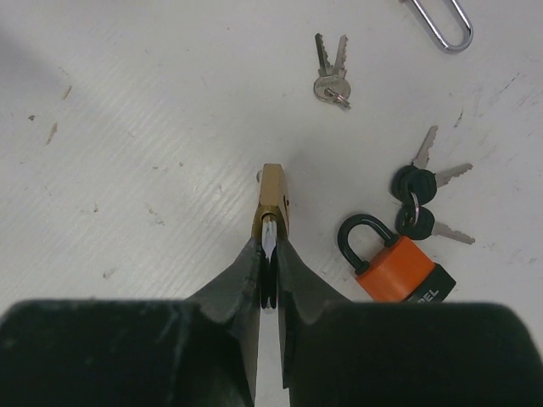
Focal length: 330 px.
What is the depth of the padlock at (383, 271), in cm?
20.2
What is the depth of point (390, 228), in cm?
21.6
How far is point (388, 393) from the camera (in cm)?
2.9
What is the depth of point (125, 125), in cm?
21.2
